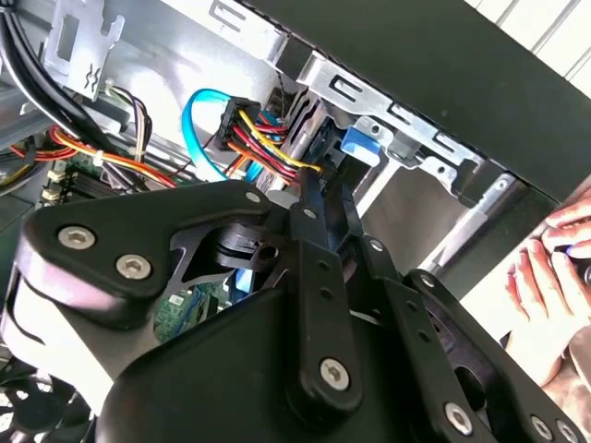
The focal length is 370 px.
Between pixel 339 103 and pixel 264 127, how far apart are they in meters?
0.069

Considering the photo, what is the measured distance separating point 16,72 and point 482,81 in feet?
0.649

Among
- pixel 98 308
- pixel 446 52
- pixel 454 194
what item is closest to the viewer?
pixel 98 308

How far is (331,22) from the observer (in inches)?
4.58

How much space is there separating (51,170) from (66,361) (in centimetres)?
27.2

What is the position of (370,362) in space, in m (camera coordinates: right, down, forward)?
(0.017, 0.032, 0.080)

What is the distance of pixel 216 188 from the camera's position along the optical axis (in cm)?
10.5

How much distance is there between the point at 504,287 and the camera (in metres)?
0.387

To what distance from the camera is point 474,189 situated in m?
0.153

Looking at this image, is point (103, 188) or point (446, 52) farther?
point (103, 188)

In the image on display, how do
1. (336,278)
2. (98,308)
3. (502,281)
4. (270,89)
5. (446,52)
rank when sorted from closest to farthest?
(98,308) → (336,278) → (446,52) → (270,89) → (502,281)

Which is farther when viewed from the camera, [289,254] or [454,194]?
[454,194]

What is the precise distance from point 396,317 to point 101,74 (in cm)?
23.1

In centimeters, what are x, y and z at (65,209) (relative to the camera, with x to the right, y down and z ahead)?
(-4.7, -0.2, 7.4)

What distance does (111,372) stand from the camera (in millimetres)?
62

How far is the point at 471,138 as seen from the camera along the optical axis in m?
0.136

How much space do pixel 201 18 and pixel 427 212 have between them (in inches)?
6.16

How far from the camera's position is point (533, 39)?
27.9 cm

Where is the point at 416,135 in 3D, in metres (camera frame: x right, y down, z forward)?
(0.047, -0.032, 0.141)

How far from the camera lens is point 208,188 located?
0.103 meters

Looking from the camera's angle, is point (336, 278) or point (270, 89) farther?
point (270, 89)

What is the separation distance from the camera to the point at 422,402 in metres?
0.068

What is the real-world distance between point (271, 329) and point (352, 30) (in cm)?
9.7
